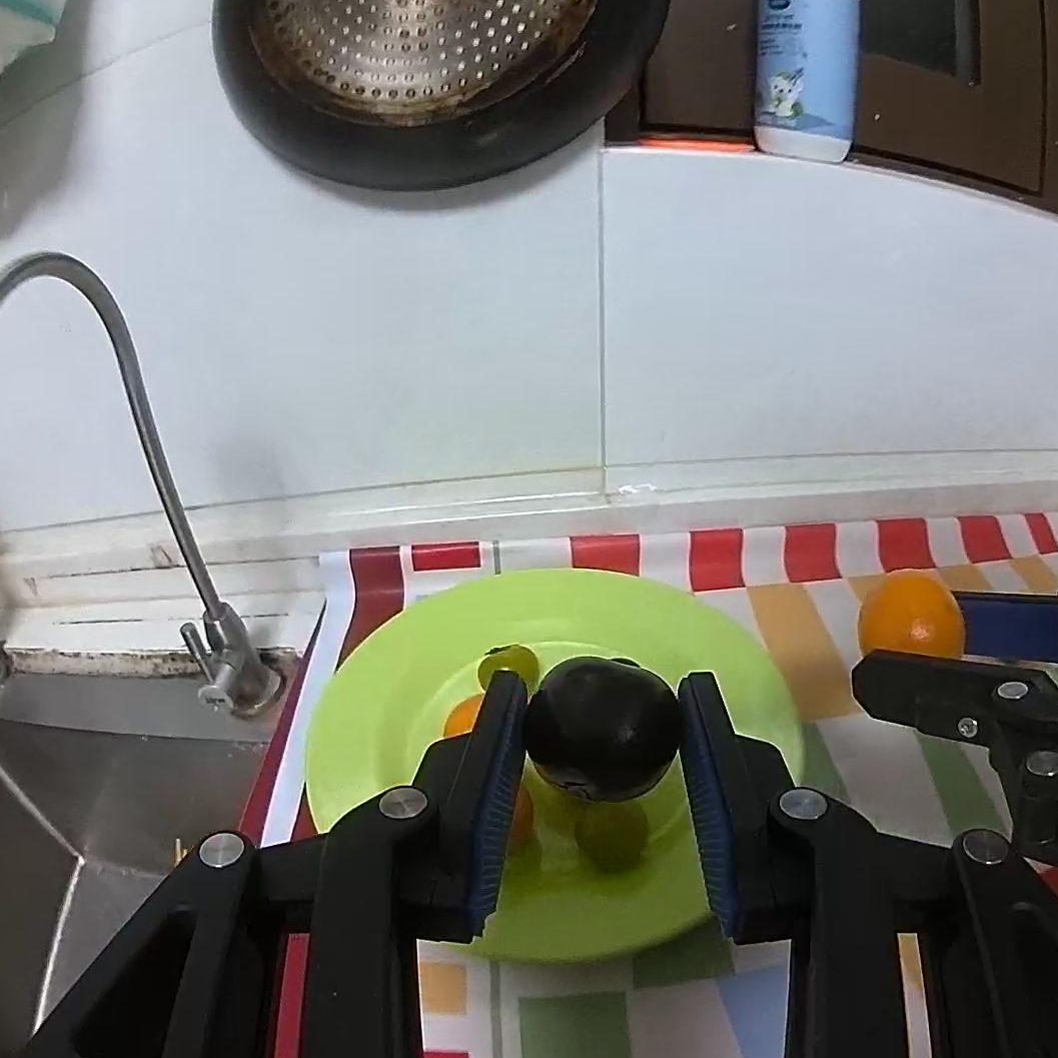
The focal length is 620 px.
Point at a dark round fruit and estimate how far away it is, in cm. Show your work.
Pixel: (600, 722)
Endpoints: (527, 707), (676, 751)
Size in the image = √((676 - 527)² + (751 - 707)²) = 155 px
Real size ≈ 2.8 cm
Distance from the camera = focal length × real size / size in the image = 620 × 2.8 / 155 = 11.2 cm
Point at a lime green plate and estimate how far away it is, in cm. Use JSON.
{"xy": [388, 700], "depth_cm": 27.3}
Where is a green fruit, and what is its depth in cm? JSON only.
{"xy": [611, 831], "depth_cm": 20.4}
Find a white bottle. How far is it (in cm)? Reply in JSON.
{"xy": [806, 85], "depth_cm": 25.7}
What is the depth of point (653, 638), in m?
0.311
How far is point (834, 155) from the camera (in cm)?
28.7
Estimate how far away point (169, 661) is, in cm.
31.4
